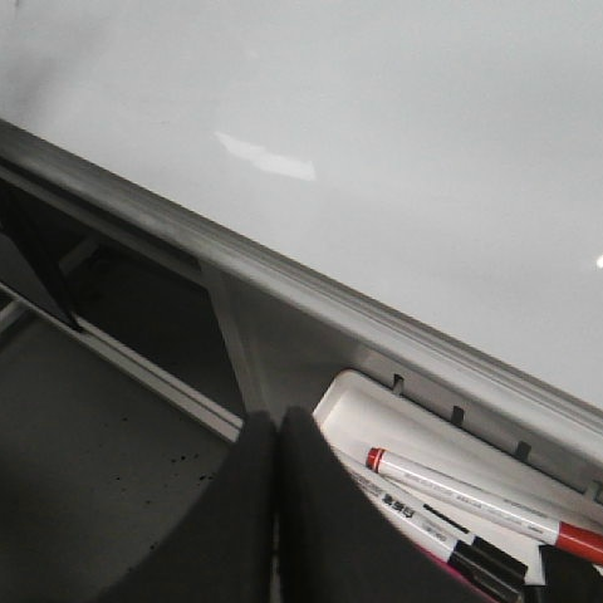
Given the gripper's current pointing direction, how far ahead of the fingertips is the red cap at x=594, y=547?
7 inches
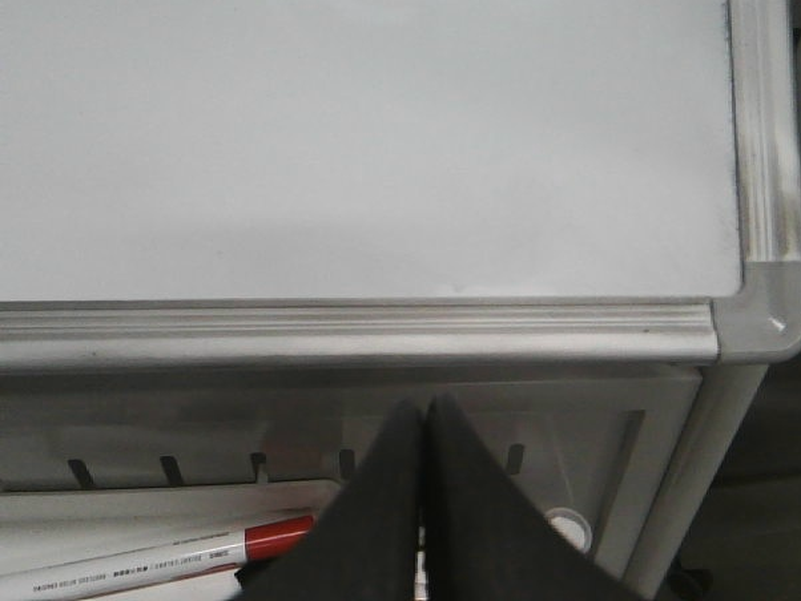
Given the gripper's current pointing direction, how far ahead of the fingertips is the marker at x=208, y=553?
5 inches
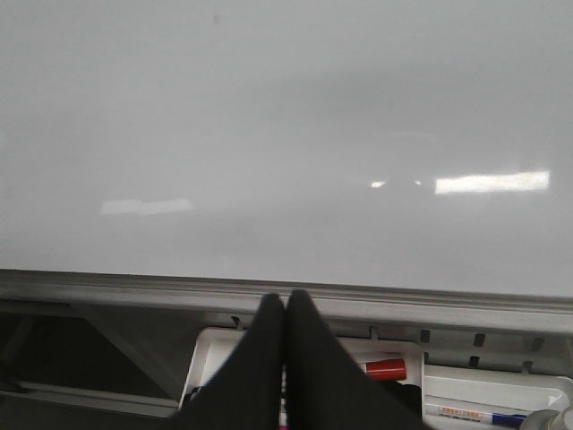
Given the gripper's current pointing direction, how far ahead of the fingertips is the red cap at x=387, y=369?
8 inches
